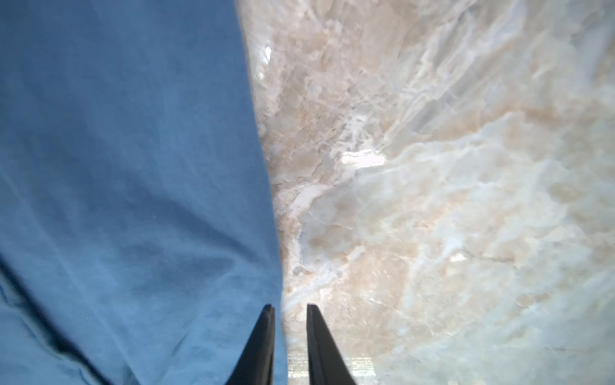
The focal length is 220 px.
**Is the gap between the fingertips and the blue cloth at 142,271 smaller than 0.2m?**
Yes.

